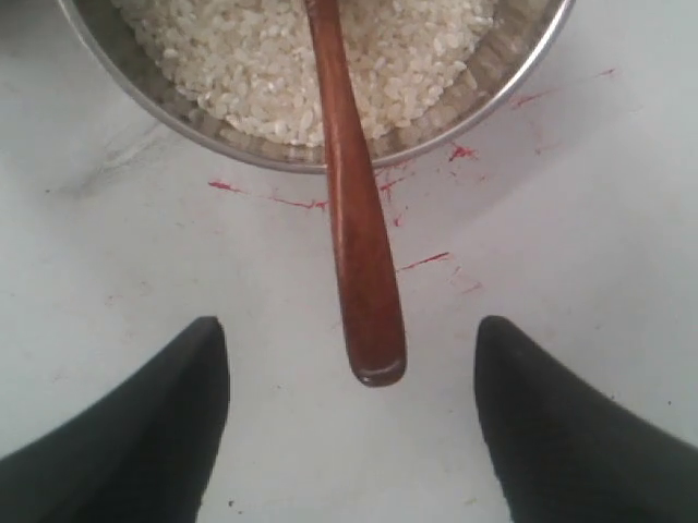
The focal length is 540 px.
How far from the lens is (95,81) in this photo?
20.9cm

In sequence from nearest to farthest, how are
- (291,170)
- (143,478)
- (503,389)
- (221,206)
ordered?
1. (143,478)
2. (503,389)
3. (291,170)
4. (221,206)

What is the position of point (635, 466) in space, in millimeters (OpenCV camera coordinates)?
(36, 29, 69)

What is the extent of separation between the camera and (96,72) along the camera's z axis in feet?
0.686

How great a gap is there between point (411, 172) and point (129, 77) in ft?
0.377

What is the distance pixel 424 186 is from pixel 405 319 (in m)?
0.056

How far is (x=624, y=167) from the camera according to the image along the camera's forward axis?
225 mm

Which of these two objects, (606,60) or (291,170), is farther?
(606,60)

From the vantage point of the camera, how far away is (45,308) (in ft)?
0.708

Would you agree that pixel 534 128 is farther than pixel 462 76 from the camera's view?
Yes

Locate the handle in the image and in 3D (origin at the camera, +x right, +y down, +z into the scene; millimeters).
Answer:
(360, 241), at (3, 1, 137)

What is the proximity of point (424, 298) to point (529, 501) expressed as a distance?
0.473ft

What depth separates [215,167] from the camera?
21.5cm

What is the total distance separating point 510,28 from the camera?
0.526ft

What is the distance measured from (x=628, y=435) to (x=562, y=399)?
0.037 ft

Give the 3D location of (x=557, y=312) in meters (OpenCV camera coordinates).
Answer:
(0.089, 0.032, 0.228)

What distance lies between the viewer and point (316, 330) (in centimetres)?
22.3

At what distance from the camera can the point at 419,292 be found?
0.224m
